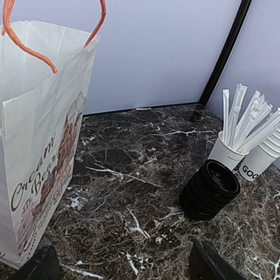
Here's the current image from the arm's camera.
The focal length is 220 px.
<question>depth of the spot at pixel [250, 119]
(in meters) Leave out the unit.</question>
<answer>0.426</answer>
<question>depth of the paper bag near [2, 145]
(in meters) Leave out the unit.</question>
<answer>0.107</answer>
<question>depth of the spot at pixel [200, 221]
(in meters) Leave out the unit.</question>
<answer>0.425</answer>
<question>depth of the spot at pixel [29, 118]
(in meters) Leave out the unit.</question>
<answer>0.121</answer>
<question>depth of the spot at pixel [26, 111]
(in meters) Leave out the unit.</question>
<answer>0.114</answer>
<question>depth of the spot at pixel [61, 46]
(in meters) Leave out the unit.</question>
<answer>0.273</answer>
<question>Between the spot at pixel [250, 119] and the spot at pixel [26, 111], how far is it? (in meters) Leave out the unit.</question>
<answer>0.431</answer>
<question>Is the spot at pixel [164, 52] at less than 0.3 m from the camera? Return a boolean.</question>
<answer>False</answer>
